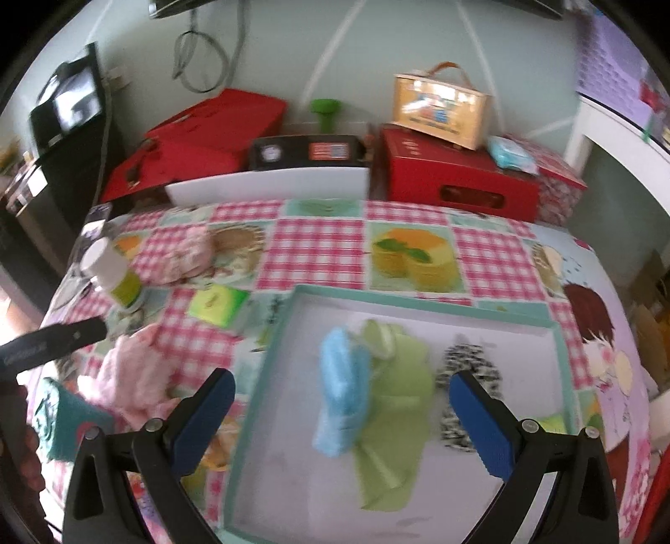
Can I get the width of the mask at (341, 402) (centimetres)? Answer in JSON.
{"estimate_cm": 3.2}
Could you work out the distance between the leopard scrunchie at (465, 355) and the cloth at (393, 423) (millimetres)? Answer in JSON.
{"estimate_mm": 81}
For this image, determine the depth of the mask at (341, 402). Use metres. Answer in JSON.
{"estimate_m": 0.146}
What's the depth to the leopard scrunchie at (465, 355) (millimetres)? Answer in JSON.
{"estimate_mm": 194}
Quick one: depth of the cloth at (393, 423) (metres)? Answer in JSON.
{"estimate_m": 0.179}
